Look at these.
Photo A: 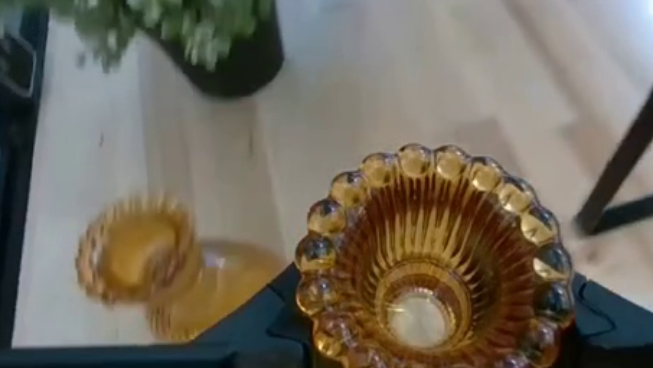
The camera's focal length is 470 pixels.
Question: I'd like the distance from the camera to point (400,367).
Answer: Its depth is about 6.2cm.

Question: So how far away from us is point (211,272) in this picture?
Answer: About 19.2cm.

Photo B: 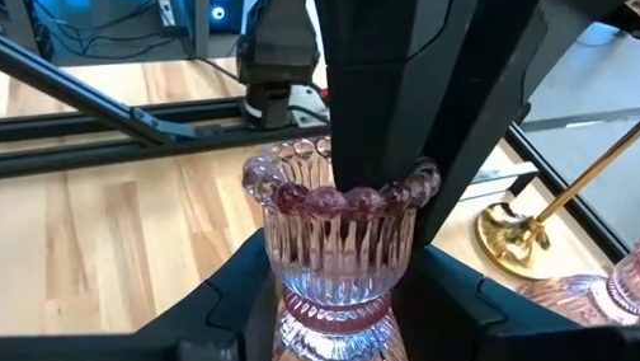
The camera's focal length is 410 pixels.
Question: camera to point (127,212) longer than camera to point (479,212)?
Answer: Yep

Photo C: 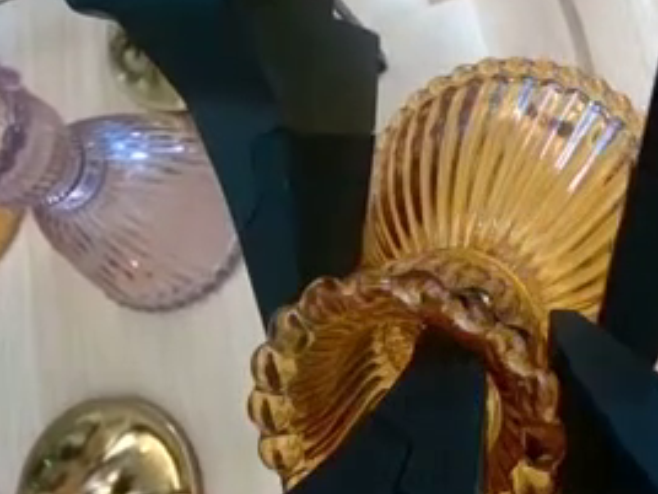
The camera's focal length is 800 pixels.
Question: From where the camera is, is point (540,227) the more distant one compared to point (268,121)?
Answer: Nope

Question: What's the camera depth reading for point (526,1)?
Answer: I'd say 41.3cm.

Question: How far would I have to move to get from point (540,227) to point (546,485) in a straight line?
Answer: ~4.1cm

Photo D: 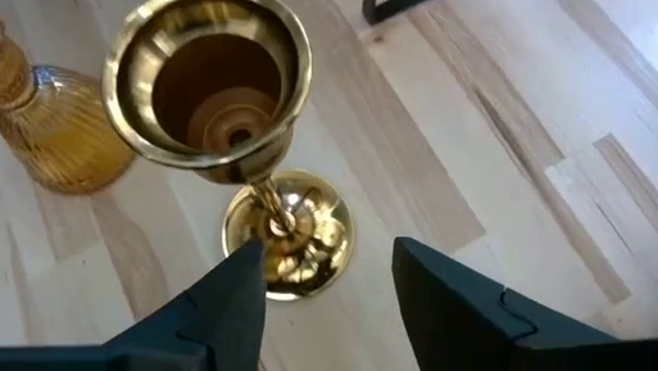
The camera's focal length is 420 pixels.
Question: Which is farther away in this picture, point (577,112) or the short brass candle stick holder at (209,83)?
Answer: Point (577,112).

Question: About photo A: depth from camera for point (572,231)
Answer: The depth is 22.3cm.

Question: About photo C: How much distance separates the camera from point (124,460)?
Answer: 26.9cm.

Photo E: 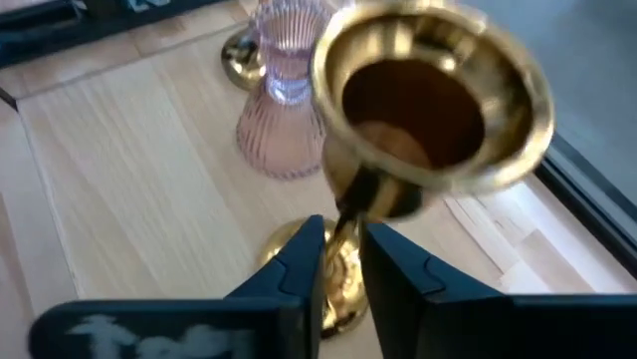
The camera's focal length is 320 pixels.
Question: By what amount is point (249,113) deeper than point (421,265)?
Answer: Roughly 12.4cm.

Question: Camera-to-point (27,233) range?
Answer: It's 31.9cm away.

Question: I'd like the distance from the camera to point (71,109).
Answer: Estimated at 21.8cm.

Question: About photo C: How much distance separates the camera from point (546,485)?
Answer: Looks like 9.0cm.

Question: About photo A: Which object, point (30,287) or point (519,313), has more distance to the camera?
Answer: Probably point (30,287).

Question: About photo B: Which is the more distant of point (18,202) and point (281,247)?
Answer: Point (18,202), by depth.

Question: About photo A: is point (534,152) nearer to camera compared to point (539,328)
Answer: Nope

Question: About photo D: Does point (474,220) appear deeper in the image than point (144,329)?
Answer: Yep

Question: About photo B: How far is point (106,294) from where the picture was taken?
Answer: It's 37.0cm away.

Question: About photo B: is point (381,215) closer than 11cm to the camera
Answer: Yep

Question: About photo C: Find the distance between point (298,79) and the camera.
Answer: Close to 14.3cm.

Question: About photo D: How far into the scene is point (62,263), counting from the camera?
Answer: 20.4cm from the camera.

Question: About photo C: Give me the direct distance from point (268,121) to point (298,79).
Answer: I get 1.1cm.

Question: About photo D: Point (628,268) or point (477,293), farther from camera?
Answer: The more distant is point (628,268).

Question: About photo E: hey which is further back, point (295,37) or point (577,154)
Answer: My answer is point (577,154).

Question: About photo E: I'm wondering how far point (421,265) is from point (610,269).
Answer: About 42.9cm, straight-line.

